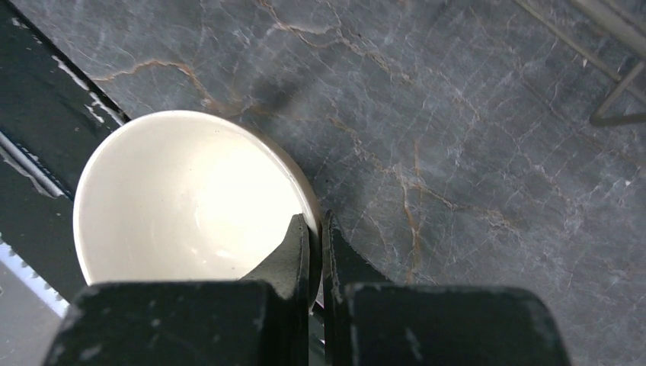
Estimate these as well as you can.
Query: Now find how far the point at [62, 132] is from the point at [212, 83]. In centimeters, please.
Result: approximately 10.4 cm
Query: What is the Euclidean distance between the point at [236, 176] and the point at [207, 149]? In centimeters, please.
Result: approximately 1.9 cm
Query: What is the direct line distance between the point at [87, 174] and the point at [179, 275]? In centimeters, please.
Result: approximately 6.6 cm
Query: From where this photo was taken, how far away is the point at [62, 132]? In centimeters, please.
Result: approximately 21.3 cm
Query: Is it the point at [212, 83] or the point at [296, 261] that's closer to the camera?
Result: the point at [296, 261]
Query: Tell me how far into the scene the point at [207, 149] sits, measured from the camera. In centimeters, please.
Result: approximately 16.1 cm
